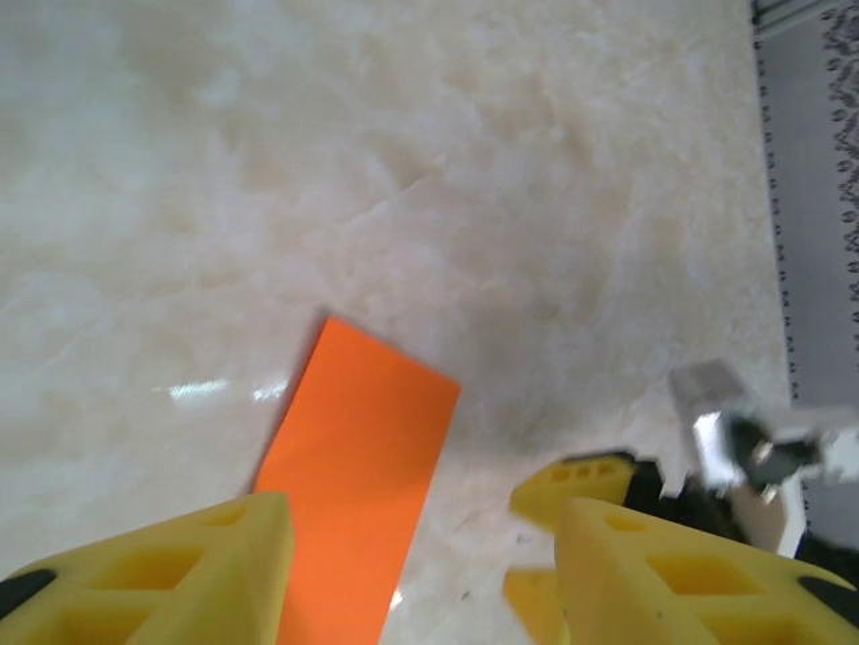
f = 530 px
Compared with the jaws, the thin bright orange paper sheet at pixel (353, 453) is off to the left.
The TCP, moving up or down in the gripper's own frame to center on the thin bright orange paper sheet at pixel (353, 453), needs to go 10.7 cm down.
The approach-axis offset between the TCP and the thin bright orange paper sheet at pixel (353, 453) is 14.8 cm.
